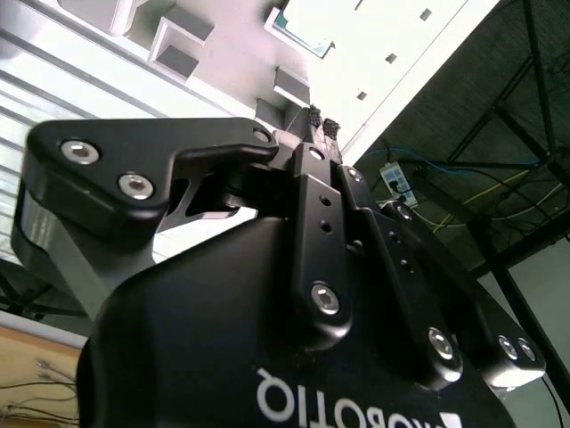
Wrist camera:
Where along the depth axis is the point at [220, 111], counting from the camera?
around 33.9 cm
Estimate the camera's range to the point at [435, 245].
around 11.6 cm
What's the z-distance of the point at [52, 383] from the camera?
around 101.0 cm
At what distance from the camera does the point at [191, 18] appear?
around 27.3 cm
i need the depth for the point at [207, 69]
around 30.9 cm
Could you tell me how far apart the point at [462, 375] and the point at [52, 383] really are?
around 125.3 cm
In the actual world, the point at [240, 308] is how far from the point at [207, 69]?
around 28.6 cm
